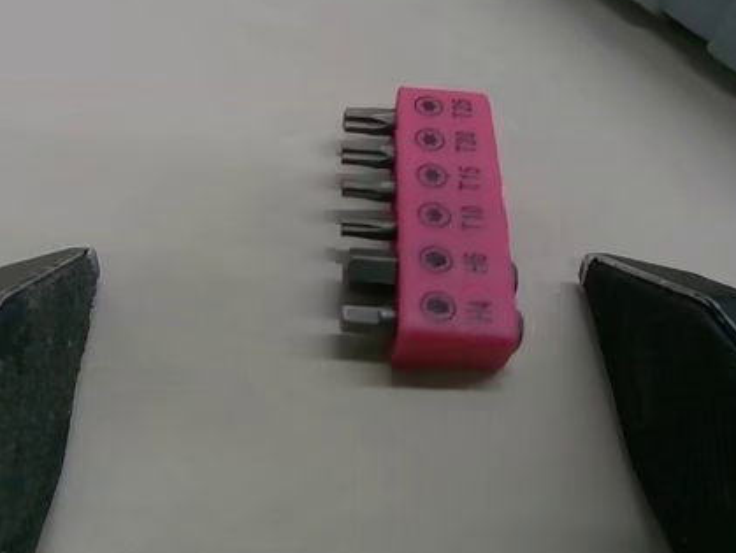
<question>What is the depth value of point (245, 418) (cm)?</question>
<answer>9.0</answer>
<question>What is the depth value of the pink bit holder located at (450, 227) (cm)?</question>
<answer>9.6</answer>
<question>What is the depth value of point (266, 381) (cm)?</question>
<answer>9.3</answer>
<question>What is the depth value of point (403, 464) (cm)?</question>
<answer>8.9</answer>
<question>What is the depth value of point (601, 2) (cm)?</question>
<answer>14.7</answer>
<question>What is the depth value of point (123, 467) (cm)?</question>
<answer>8.5</answer>
